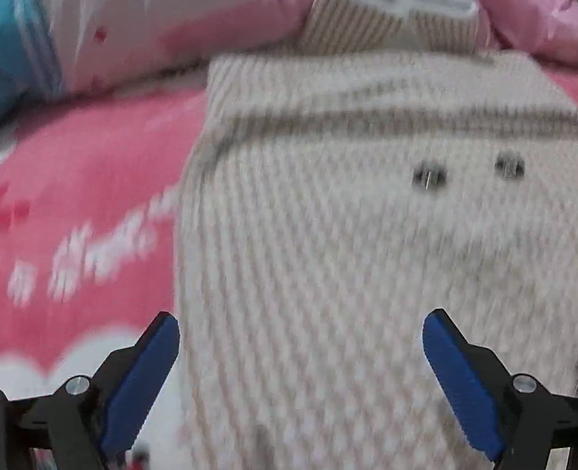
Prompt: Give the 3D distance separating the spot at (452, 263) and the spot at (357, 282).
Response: Approximately 61 mm.

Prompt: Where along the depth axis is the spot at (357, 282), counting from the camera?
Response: Approximately 206 mm.

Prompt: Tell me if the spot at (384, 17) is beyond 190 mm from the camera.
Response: Yes.

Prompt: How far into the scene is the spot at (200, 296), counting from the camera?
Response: Approximately 214 mm.

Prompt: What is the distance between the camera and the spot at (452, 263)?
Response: Approximately 195 mm.

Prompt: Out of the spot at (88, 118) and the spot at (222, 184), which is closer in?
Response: The spot at (222, 184).

